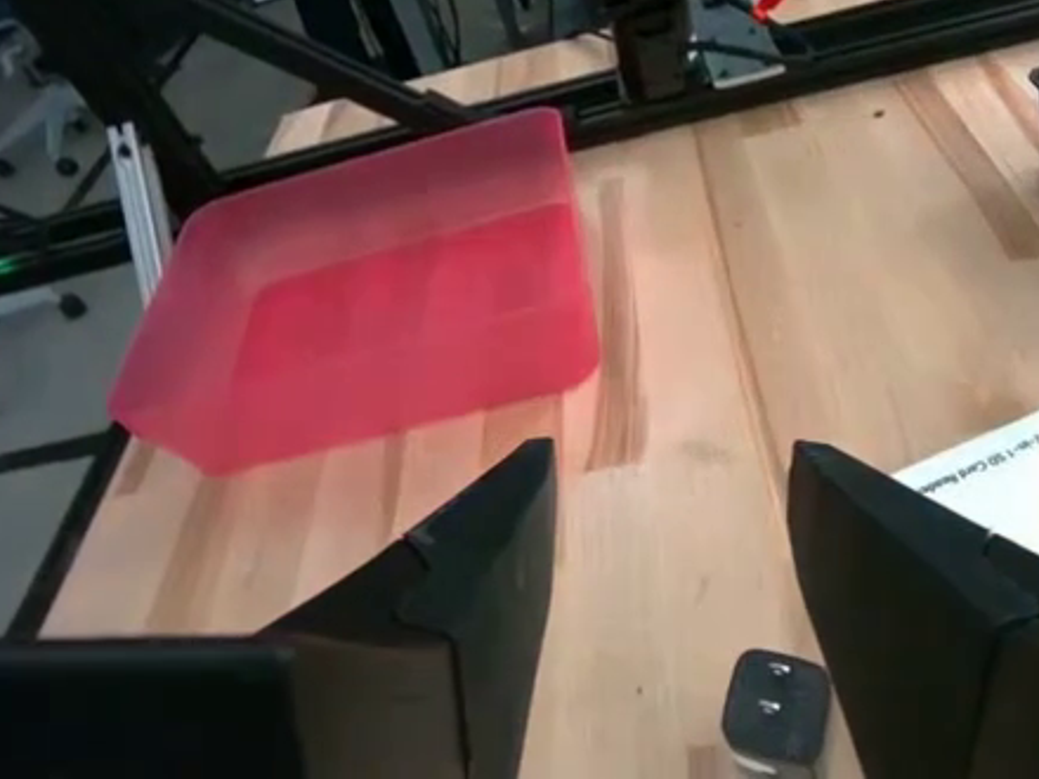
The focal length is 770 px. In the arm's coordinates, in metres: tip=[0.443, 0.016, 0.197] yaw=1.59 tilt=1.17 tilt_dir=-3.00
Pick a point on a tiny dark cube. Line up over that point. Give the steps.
Tiny dark cube: pixel (770, 704)
Where the gripper would land: below the picture
Error right in the picture ≈ -0.006 m
Error up in the picture ≈ 0.028 m
Picture right, in the arm's axes = (cos(yaw), sin(yaw)) = (cos(1.59), sin(1.59)) = (-0.019, 1.000)
Picture up, in the arm's axes = (-sin(yaw), cos(yaw)) = (-1.000, -0.019)
Move = error right · picture right + error up · picture up = -0.006 · (-0.019, 1.000) + 0.028 · (-1.000, -0.019) = (-0.028, -0.007) m
Goal = tip + move = (0.443, 0.016) + (-0.028, -0.007) = (0.415, 0.009) m
Distance to move = √((-0.028)² + (-0.007)²) = 0.029 m
Lined up to begin with (within 0.02 m)? 0.029 ≥ 0.02, so no
